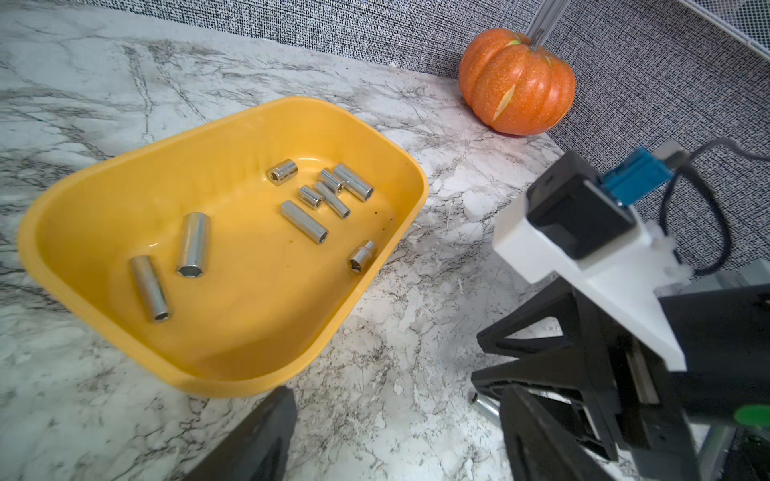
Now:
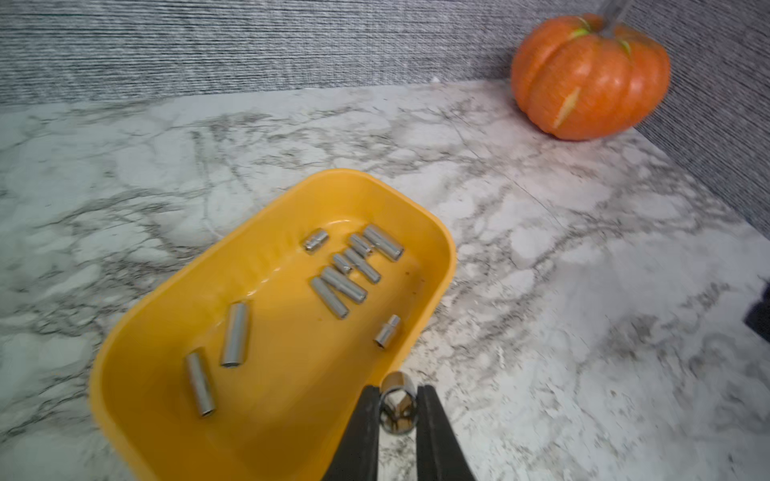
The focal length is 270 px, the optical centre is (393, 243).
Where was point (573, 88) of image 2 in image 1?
[510, 85]
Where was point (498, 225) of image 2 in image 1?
[452, 186]
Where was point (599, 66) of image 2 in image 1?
[529, 70]
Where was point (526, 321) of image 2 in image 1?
[478, 260]
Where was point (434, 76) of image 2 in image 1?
[392, 61]
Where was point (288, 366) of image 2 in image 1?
[256, 282]
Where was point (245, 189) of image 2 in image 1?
[197, 115]
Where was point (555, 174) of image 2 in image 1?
[494, 156]
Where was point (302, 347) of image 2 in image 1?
[271, 265]
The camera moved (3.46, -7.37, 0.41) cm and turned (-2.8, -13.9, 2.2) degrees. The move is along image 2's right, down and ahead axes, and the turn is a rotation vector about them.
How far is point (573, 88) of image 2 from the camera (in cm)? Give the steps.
In image 1: (510, 85)
Lens distortion: small, but non-square pixels can throw off triangulation
Estimated depth: about 36.3 cm
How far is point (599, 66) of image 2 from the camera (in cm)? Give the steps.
In image 1: (529, 70)
Lens distortion: small, but non-square pixels can throw off triangulation
Estimated depth: about 34.8 cm
